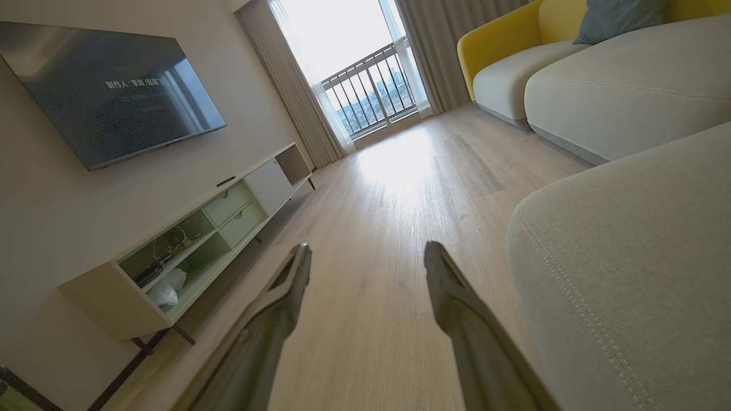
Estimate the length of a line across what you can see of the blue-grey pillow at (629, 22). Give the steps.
Physical size ≈ 33.9 cm
Opposite edges: (582, 22), (663, 22)
Size in pixels = 663 - 582 = 81 px
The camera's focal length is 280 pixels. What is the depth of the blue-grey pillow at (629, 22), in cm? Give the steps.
Depth = focal length · physical size / size in pixels = 280 · 33.9 / 81 = 117.2 cm
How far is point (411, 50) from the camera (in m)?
3.222
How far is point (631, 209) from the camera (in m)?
0.334
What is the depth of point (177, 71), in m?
1.969
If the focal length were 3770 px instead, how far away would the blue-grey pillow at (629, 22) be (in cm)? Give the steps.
Depth = focal length · physical size / size in pixels = 3770 · 33.9 / 81 = 1577.8 cm
